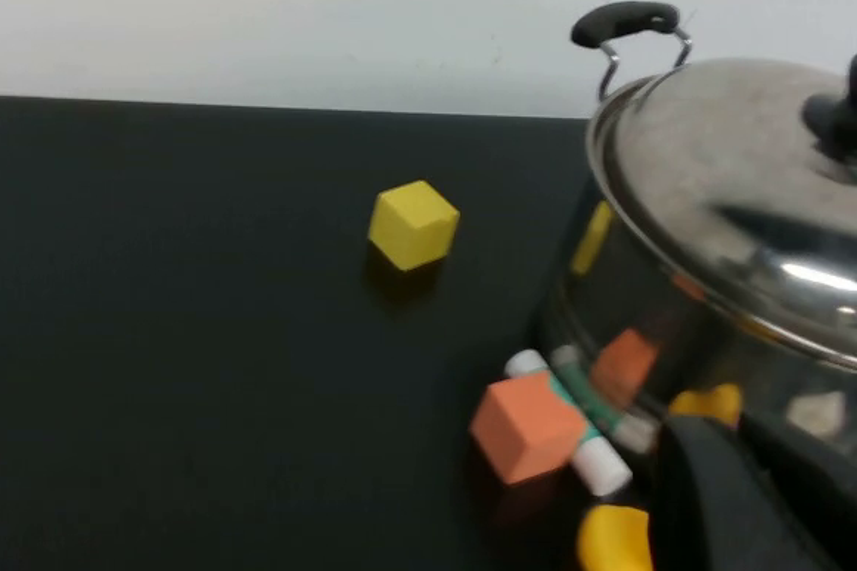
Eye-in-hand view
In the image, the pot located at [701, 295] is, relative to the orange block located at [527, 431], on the right.
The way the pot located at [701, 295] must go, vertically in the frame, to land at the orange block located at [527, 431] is down.
